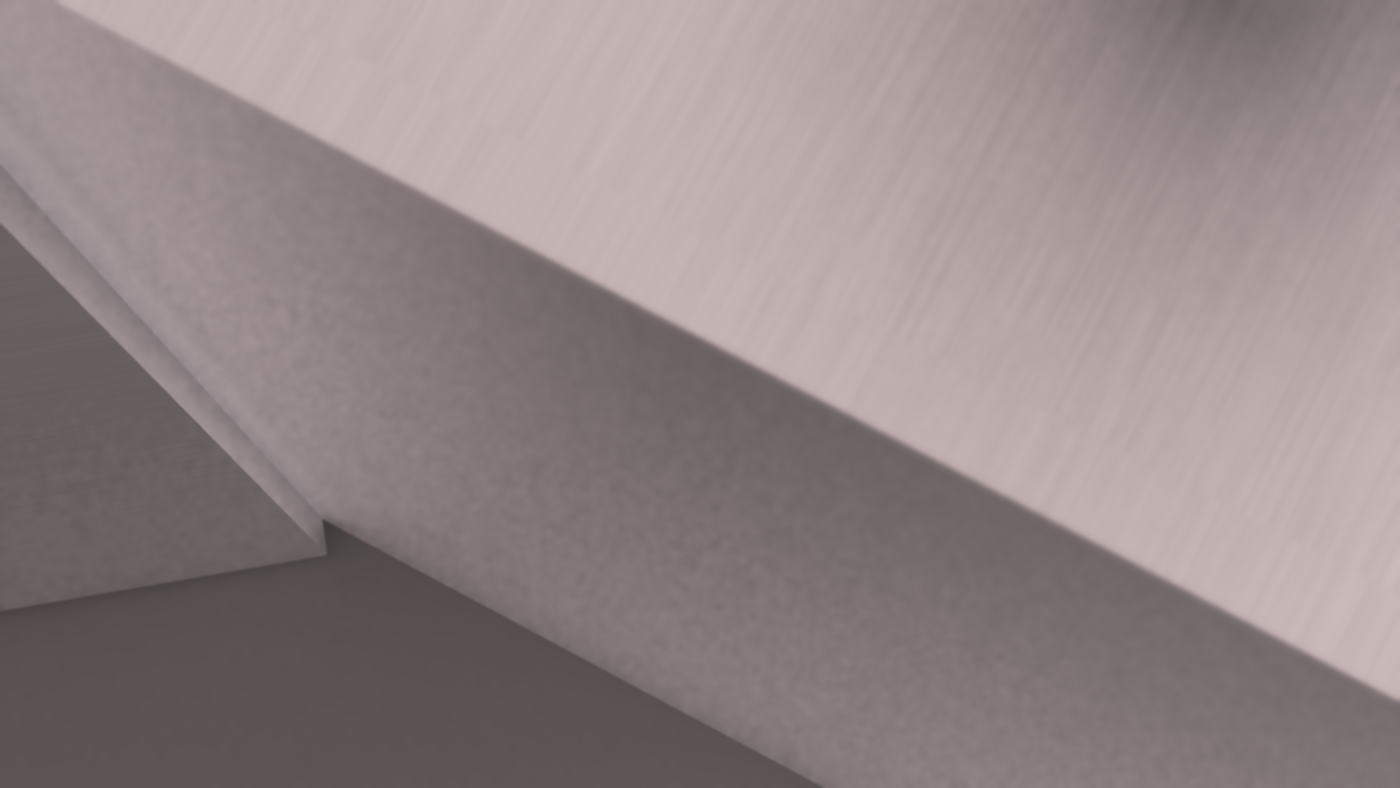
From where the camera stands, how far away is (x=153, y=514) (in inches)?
22.66

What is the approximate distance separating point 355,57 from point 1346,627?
0.10 meters

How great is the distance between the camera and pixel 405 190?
24.1cm

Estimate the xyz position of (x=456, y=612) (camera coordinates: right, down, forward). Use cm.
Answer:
(-6.1, 5.5, 66.9)

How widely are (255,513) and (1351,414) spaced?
39.4 centimetres

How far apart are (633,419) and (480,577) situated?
305mm

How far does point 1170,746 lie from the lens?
12.51 inches

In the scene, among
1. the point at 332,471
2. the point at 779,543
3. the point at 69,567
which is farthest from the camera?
the point at 69,567

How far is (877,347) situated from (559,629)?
0.39m

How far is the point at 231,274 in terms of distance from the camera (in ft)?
1.14

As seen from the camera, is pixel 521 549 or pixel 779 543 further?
pixel 521 549

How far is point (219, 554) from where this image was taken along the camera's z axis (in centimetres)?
64.0

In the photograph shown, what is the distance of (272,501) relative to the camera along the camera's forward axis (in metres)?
0.58

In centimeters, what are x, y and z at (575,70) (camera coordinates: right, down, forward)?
(-1.1, -2.9, 24.1)

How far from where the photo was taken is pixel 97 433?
0.49m

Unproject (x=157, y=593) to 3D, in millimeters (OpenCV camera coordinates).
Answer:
(-136, 50, 670)

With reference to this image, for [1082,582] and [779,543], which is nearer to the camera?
[1082,582]

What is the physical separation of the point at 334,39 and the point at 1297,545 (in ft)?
0.32

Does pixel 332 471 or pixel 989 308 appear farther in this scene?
pixel 332 471

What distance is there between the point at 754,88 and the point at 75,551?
0.40m

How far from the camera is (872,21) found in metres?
0.24

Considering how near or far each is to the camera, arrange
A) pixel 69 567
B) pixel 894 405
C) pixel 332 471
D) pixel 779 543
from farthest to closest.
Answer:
pixel 69 567
pixel 332 471
pixel 779 543
pixel 894 405

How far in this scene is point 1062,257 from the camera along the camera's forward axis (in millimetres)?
238
